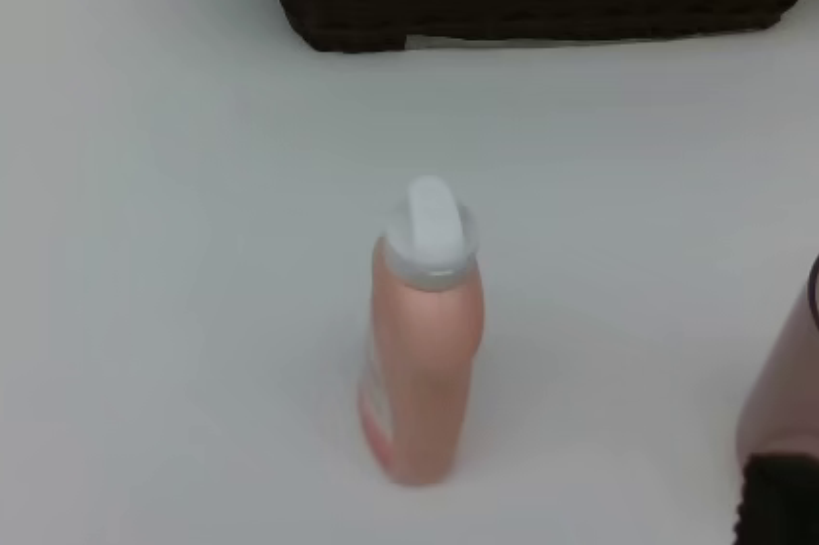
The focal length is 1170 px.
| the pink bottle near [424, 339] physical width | 1.3 inches |
